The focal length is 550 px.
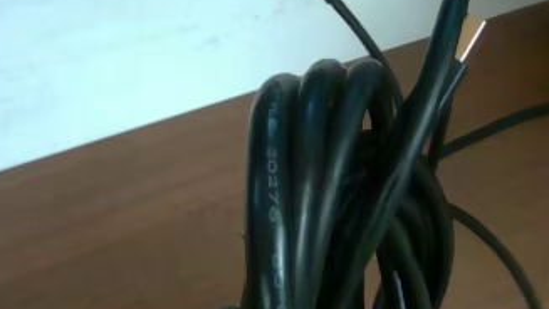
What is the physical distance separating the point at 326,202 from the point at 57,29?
525 millimetres

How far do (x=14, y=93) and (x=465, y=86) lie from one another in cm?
58.1

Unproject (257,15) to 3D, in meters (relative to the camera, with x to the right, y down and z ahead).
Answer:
(-0.020, -0.168, 0.658)

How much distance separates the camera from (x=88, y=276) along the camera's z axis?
1.764 ft

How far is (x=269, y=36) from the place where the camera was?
0.688 metres

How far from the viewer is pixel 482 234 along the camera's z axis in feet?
1.931

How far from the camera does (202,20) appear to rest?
624mm

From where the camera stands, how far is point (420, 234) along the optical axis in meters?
0.133

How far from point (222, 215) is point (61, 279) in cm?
17.2

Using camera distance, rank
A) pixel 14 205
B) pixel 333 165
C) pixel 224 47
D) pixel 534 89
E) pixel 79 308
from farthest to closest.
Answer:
pixel 534 89 → pixel 224 47 → pixel 14 205 → pixel 79 308 → pixel 333 165

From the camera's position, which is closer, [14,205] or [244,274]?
[244,274]

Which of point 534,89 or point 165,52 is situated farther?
point 534,89

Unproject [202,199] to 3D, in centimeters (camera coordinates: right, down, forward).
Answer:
(-8.0, 4.9, 61.0)

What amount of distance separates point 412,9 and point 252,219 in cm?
76.1

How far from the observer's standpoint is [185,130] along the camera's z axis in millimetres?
685

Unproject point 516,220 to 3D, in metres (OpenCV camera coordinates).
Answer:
(0.271, 0.074, 0.607)

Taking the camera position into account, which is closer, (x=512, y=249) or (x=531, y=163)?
(x=512, y=249)

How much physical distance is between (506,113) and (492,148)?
7.9 cm

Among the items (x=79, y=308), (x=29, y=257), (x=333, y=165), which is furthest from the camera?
(x=29, y=257)

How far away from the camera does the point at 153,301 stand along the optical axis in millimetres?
522

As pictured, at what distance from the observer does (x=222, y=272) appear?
1.792 ft

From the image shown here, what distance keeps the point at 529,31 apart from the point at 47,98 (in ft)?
2.421

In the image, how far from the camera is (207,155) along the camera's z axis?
65.7 cm
